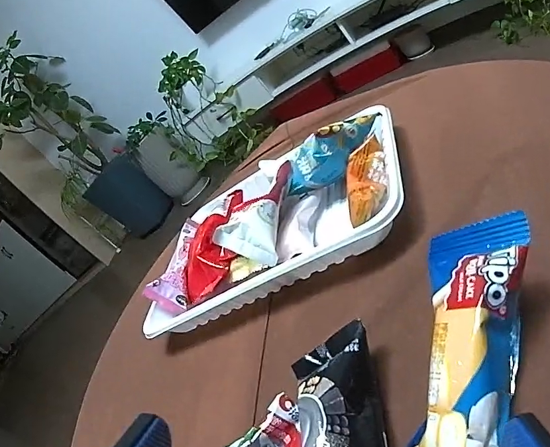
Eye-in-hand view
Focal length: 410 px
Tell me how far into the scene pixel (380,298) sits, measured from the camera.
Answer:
0.23 metres
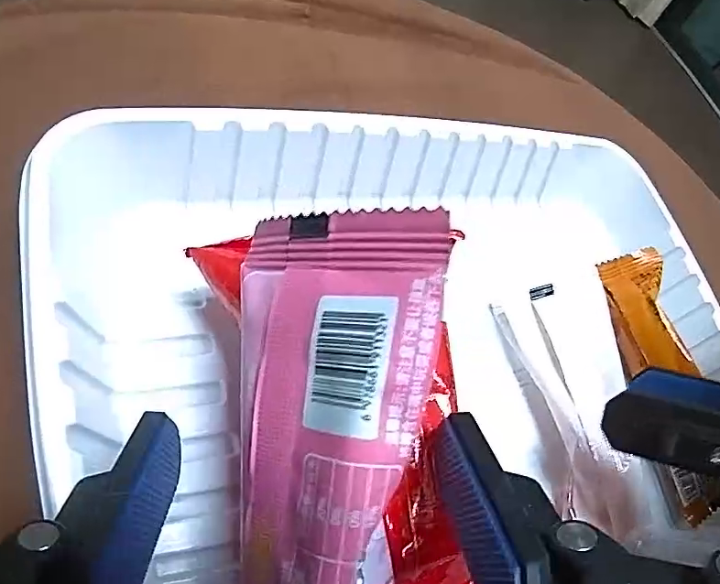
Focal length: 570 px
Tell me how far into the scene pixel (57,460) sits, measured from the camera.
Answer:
0.11 metres
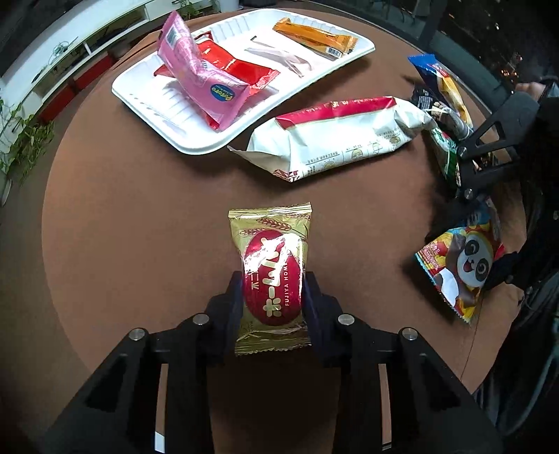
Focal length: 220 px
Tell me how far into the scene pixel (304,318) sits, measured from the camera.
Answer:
0.10 metres
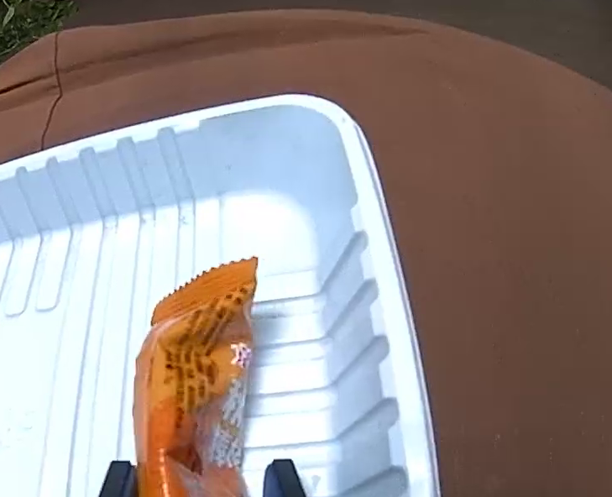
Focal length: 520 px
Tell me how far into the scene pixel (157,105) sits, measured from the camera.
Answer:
0.22 metres
